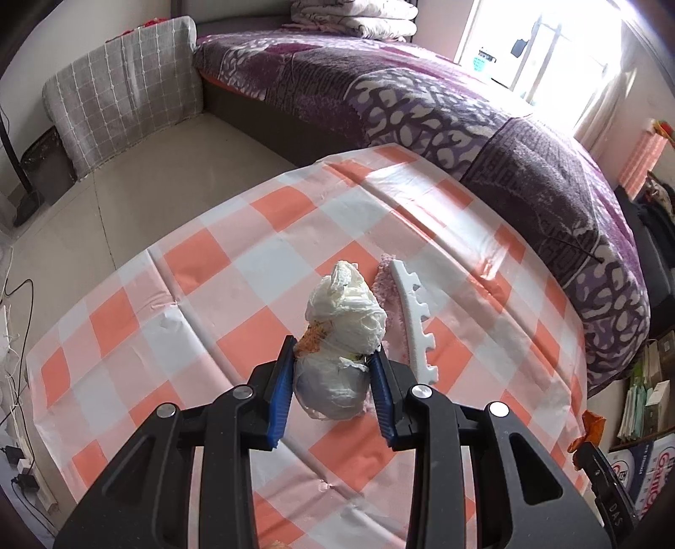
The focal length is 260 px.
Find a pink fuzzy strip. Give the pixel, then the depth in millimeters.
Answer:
(382, 280), 234 millimeters

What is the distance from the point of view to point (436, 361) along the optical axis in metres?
0.21

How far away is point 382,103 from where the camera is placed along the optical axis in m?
0.40

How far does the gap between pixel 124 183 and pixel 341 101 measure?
76.2 cm

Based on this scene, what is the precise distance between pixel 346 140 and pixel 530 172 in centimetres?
37.3

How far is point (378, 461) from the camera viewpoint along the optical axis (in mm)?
166

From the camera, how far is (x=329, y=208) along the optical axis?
28.4 centimetres

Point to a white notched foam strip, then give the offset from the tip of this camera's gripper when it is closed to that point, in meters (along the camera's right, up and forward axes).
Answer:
(411, 318), offset (0.066, 0.003, 0.077)

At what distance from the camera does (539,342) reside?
0.745 feet

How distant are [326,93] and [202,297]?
49.6 centimetres

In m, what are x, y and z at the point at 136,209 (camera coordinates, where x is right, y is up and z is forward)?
(-0.578, 0.207, 0.587)

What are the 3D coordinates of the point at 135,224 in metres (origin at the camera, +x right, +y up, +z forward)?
(-0.549, 0.154, 0.561)

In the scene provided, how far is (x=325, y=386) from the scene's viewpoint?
97 mm

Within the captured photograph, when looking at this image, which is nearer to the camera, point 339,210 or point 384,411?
point 384,411

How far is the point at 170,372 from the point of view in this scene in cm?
17.6

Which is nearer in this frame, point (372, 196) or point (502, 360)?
point (502, 360)

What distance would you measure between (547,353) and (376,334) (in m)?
0.27

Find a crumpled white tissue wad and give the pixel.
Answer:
[344, 333]

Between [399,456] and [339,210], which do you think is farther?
[339,210]

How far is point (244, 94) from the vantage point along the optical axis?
0.62 meters
